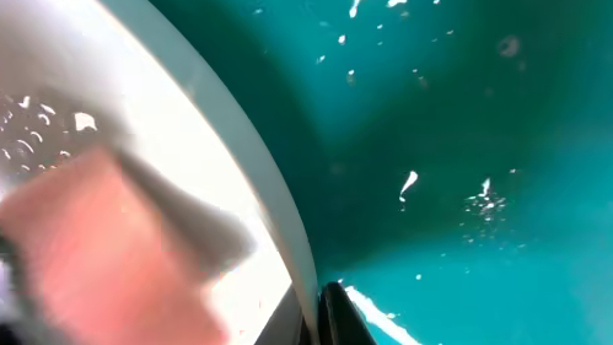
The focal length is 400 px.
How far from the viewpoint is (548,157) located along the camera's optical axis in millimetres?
77

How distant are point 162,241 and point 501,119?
0.096 m

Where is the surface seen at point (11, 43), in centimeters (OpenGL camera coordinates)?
(-7.6, 3.3, -10.2)

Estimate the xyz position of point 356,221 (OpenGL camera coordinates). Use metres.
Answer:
(0.013, -0.012, -0.101)

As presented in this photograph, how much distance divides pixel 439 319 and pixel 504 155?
54mm

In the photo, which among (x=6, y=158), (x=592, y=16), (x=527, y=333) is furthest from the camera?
(x=6, y=158)

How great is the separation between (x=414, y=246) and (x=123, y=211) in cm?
8.5

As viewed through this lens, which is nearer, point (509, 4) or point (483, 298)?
point (509, 4)

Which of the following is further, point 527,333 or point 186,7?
point 527,333

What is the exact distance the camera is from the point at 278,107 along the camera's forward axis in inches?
3.55

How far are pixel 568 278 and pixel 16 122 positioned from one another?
154 millimetres

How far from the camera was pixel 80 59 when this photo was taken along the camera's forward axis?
0.098 m

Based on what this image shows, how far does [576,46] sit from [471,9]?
19mm

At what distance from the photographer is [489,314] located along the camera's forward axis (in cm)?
10.5

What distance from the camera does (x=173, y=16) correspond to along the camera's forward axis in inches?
3.41

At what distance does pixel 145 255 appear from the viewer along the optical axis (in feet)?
0.408

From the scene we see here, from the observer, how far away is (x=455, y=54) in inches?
2.85

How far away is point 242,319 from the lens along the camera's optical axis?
12.3cm

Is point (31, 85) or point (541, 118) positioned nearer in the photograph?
point (541, 118)

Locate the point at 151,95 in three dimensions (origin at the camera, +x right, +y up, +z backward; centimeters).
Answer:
(-3.8, 1.9, -9.7)

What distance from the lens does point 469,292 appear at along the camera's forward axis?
10.2 cm

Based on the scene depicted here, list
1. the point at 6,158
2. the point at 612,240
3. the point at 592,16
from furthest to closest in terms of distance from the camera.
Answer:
the point at 6,158
the point at 612,240
the point at 592,16

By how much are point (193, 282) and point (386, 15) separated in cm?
9.3
